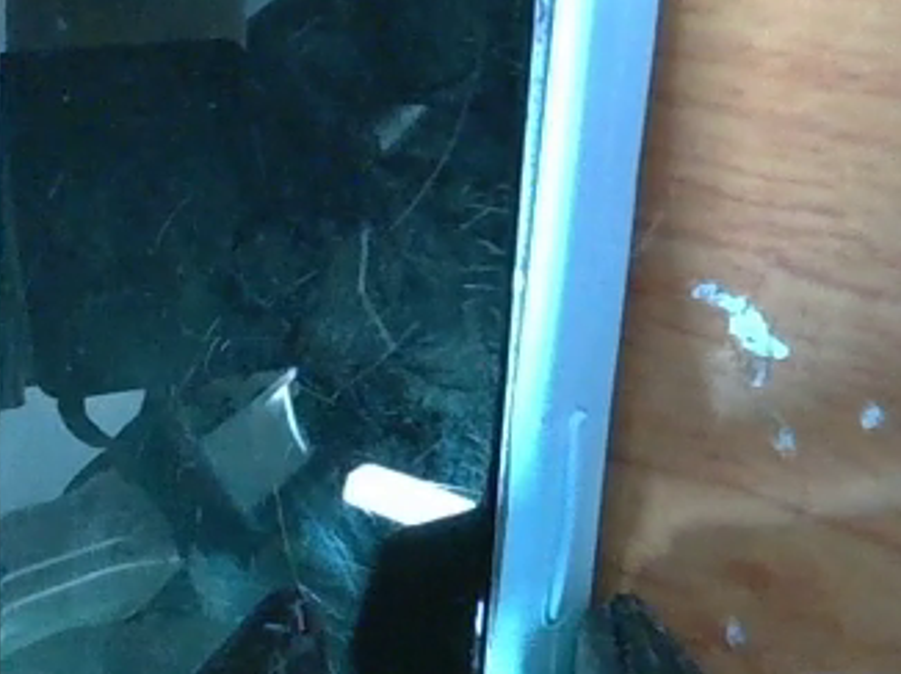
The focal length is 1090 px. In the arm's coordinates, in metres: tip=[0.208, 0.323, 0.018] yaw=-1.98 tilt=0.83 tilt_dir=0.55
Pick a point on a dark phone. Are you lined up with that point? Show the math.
Dark phone: pixel (266, 59)
Where the gripper would land, going straight down: (458, 636)
Error right in the picture ≈ -0.016 m
Error up in the picture ≈ 0.052 m
Picture right, in the arm's axes = (cos(yaw), sin(yaw)) = (cos(-1.98), sin(-1.98)) = (-0.398, -0.917)
Picture up, in the arm's axes = (-sin(yaw), cos(yaw)) = (0.917, -0.398)
Move = error right × picture right + error up × picture up = -0.016 × (-0.398, -0.917) + 0.052 × (0.917, -0.398) = (0.054, -0.006) m
Goal = tip + move = (0.208, 0.323) + (0.054, -0.006) = (0.262, 0.317) m
Distance to move = √(0.054² + (-0.006)²) = 0.054 m
Lined up (within 0.02 m)? 0.054 ≥ 0.02, so no
